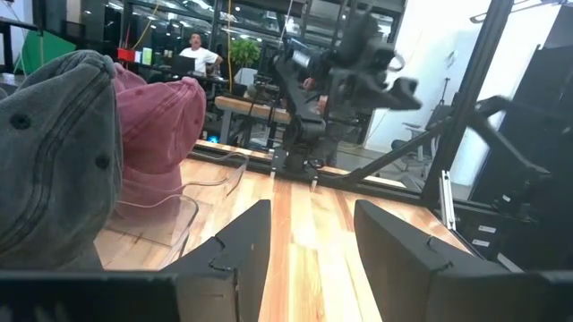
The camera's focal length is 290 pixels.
How much more must the gripper move forward for its fingers to be level with the grey cloth at 60,137?
1: 3.0 centimeters 2: 5.2 centimeters 3: 9.0 centimeters 4: 15.3 centimeters
3
Measure the gap from the fingertips to the hat at 159,106.
1: 15.0 centimeters 2: 31.1 centimeters 3: 7.3 centimeters
2
How far laterally do the gripper fingers have to travel to be aligned with the grey cloth at 60,137?
1: 16.3 centimeters left 2: 16.3 centimeters right
1
